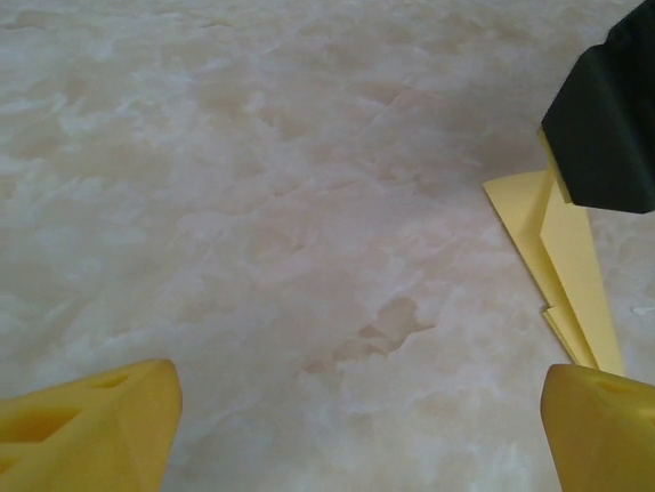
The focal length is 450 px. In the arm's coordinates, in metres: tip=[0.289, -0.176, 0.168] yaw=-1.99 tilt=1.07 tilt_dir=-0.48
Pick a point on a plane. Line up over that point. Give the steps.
Plane: pixel (567, 269)
Spot straight below the gripper: (323, 470)
Gap right in the image ≈ 0.152 m
Gap up in the image ≈ 0.117 m
Image right, in the arm's axes = (cos(yaw), sin(yaw)) = (cos(-1.99), sin(-1.99)) = (-0.407, -0.913)
Image up, in the arm's axes = (-sin(yaw), cos(yaw)) = (0.913, -0.407)
Move = gap right × image right + gap up × image up = 0.152 × (-0.407, -0.913) + 0.117 × (0.913, -0.407) = (0.045, -0.186) m
Goal = tip + move = (0.289, -0.176) + (0.045, -0.186) = (0.334, -0.362) m
Length of the move = √(0.045² + (-0.186)²) = 0.191 m
Lined up before the move (within 0.02 m)? 0.191 ≥ 0.02, so no
